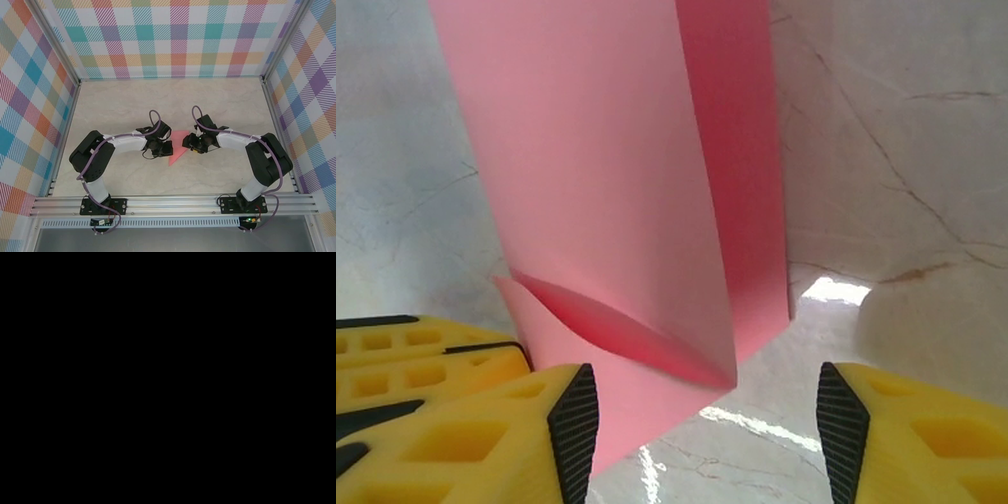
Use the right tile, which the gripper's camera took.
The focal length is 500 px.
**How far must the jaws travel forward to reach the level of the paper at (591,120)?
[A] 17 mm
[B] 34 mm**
[B] 34 mm

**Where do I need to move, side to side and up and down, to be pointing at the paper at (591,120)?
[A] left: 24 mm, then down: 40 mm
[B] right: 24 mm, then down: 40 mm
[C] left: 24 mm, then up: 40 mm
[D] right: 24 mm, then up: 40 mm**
[C] left: 24 mm, then up: 40 mm

